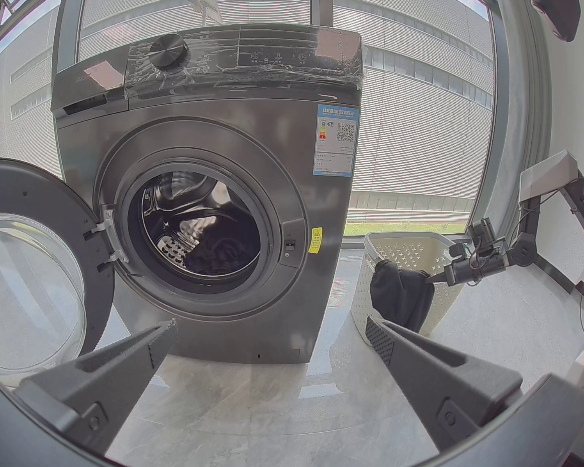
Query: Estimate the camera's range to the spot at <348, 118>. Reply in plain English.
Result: Estimated at 0.280 m.
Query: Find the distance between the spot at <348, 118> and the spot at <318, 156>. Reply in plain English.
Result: It comes to 0.077 m.
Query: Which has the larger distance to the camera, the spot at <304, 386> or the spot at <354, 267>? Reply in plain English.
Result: The spot at <354, 267> is the farther one.
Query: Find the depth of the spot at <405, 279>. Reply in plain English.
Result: The depth is 0.491 m.
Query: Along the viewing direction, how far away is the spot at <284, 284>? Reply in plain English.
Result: It's roughly 0.426 m from the lens.
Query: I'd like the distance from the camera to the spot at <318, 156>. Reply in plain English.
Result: It's roughly 0.303 m from the lens.
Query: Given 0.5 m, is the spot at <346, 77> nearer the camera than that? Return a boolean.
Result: True
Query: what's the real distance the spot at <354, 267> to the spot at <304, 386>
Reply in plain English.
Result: 0.712 m or so.
